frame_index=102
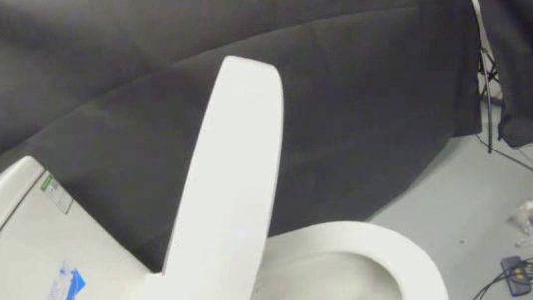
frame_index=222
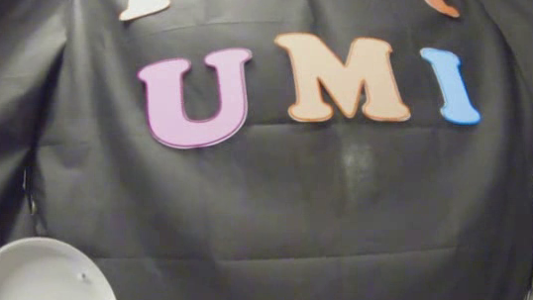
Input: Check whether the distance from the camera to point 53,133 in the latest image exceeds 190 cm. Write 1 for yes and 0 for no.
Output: 0
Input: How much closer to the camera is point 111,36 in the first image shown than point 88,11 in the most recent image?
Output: 43.4 cm
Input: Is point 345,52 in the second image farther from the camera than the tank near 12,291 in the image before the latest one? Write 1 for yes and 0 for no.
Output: 1
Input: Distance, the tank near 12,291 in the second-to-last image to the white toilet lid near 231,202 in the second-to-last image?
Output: 32.0 cm
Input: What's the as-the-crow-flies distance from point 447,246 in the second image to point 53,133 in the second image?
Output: 120.7 cm
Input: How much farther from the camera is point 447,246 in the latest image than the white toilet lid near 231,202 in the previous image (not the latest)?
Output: 67.4 cm
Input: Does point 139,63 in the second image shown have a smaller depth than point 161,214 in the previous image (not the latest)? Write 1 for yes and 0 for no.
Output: 0
